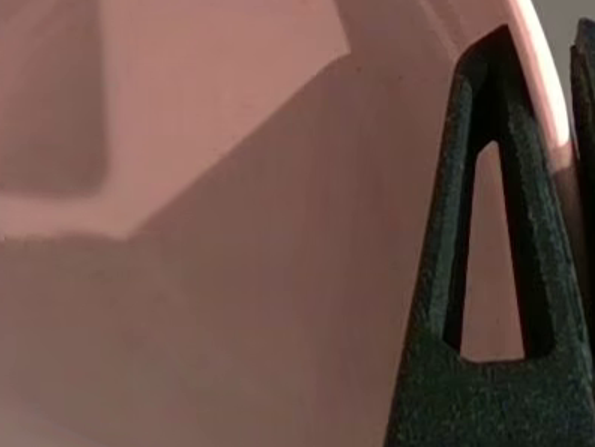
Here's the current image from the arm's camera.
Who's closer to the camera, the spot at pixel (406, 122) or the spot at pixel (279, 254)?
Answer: spot at pixel (406, 122)
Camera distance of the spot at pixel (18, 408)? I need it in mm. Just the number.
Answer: 231
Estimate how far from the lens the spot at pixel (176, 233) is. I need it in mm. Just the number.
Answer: 206
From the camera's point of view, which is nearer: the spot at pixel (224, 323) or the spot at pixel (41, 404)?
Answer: spot at pixel (224, 323)
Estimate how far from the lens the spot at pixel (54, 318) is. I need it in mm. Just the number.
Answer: 228
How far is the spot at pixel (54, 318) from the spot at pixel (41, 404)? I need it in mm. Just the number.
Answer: 18
